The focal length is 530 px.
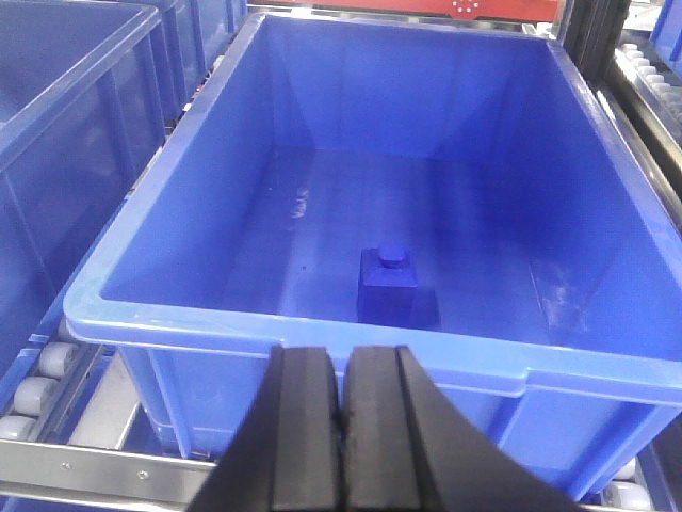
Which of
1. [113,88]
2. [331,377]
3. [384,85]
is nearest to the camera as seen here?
[331,377]

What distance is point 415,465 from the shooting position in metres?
0.079

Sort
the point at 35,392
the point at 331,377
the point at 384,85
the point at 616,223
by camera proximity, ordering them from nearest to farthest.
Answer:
the point at 331,377 → the point at 616,223 → the point at 35,392 → the point at 384,85

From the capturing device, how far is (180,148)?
386 millimetres

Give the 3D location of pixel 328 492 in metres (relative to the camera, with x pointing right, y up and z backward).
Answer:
(-0.002, -0.034, -0.072)

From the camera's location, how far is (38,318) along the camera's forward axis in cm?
46.1

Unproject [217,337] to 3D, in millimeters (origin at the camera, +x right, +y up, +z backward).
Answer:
(-62, -50, -265)

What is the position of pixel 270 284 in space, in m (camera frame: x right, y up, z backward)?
(-0.069, -0.045, -0.510)

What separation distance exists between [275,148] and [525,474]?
25.69 inches

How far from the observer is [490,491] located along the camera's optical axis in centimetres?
6.7

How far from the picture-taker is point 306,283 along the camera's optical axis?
51.4 centimetres

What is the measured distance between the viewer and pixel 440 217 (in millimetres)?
609

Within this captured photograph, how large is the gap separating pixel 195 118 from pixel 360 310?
209 mm

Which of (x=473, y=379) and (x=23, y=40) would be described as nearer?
(x=473, y=379)

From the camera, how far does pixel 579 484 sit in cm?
34.2

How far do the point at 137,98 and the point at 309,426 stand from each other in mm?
592

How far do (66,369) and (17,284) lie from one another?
84mm

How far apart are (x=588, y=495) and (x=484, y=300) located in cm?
19.3

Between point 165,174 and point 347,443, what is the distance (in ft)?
1.024

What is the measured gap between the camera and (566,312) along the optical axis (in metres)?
0.459

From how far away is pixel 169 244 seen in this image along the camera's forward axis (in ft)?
1.205

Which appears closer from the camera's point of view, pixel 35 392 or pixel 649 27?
pixel 35 392

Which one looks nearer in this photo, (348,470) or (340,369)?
(348,470)
